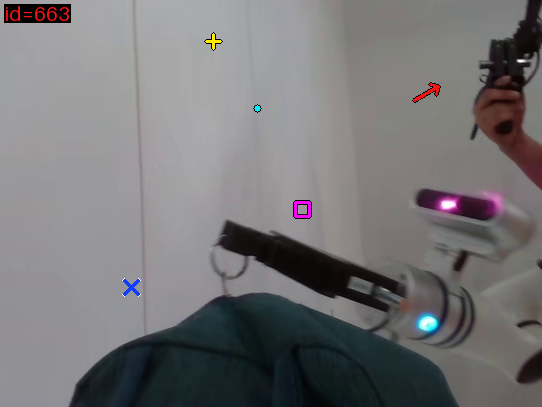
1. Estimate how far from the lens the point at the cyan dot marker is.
105.0 centimetres
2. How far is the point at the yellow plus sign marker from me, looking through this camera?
92.5 centimetres
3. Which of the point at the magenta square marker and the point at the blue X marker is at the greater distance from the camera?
The point at the magenta square marker
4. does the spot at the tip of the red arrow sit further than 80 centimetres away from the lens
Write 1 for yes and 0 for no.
1
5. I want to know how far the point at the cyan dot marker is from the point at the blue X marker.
51.6 centimetres
